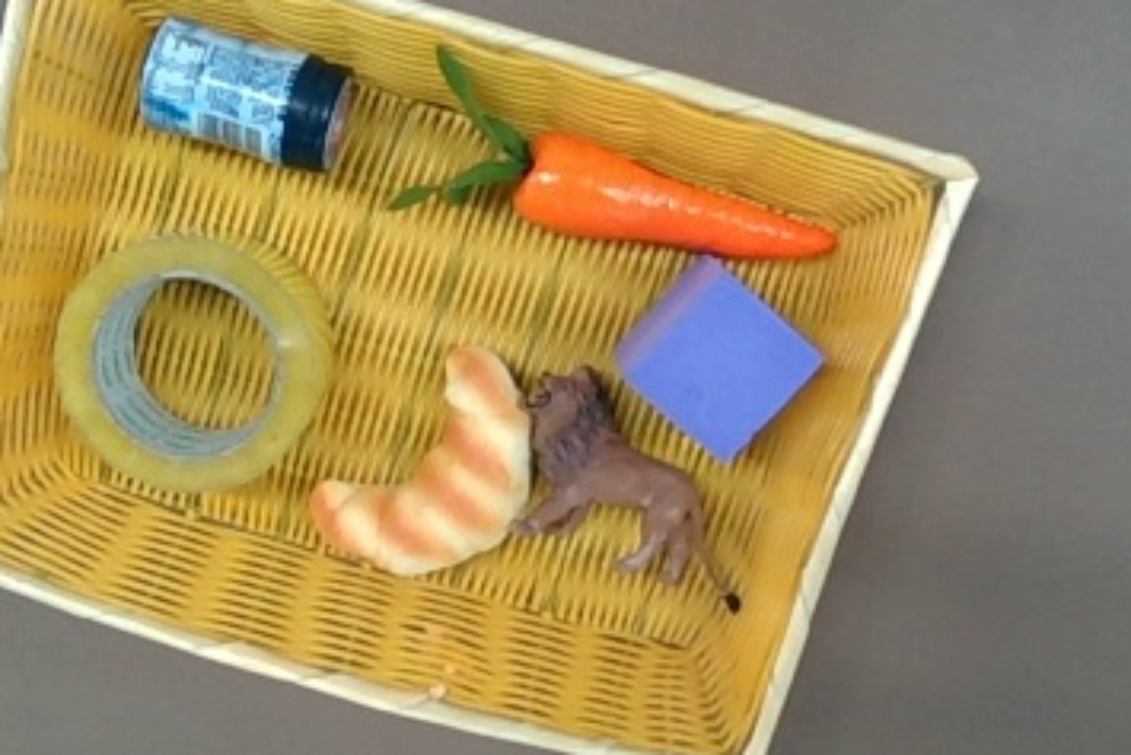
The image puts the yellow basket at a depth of 586 mm.
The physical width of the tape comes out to 117 mm.
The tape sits 540 mm from the camera.
